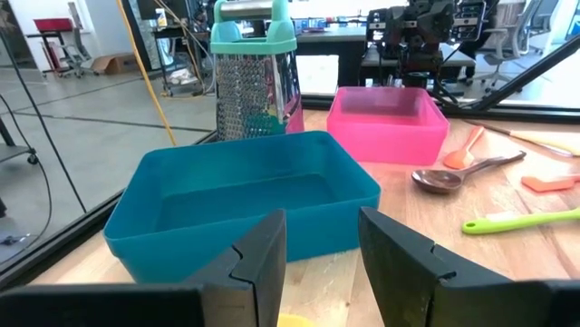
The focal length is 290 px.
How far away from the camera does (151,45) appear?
4778 millimetres

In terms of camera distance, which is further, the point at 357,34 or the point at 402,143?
the point at 357,34

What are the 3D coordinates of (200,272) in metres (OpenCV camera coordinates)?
(-0.019, 0.023, 0.062)

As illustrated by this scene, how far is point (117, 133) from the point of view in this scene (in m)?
3.178

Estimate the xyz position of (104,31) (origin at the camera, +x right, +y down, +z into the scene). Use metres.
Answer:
(-3.446, -2.478, 5.335)

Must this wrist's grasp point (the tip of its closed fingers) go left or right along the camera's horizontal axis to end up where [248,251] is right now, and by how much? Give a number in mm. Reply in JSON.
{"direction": "left", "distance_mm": 21}

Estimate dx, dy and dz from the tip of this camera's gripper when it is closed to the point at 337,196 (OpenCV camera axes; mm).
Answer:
(50, 21, 282)

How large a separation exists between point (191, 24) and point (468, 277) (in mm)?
4883

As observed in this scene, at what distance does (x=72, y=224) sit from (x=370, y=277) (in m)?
0.365

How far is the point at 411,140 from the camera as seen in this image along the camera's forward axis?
0.447 meters

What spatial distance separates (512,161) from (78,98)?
18.579 feet

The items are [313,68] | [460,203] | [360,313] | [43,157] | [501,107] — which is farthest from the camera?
[43,157]

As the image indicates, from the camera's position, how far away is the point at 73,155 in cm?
270.9

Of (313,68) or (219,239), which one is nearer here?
(219,239)

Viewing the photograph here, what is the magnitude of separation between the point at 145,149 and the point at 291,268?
2.854 meters

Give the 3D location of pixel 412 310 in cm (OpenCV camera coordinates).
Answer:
(2.8, 3.3, 6.8)

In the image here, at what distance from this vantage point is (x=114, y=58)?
17.860 ft

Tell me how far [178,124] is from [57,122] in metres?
1.681

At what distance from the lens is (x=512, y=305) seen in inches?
1.59

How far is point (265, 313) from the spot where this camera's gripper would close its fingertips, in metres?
0.047

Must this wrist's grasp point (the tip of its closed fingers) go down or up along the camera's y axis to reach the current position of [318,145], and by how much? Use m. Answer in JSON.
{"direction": "up", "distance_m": 0.050}

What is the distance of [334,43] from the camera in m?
1.007

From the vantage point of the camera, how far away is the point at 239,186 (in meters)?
0.426

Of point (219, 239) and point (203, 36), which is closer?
point (219, 239)

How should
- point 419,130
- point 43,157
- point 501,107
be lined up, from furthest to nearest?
point 43,157, point 501,107, point 419,130

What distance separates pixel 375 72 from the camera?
1024 millimetres

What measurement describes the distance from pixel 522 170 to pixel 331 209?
358mm
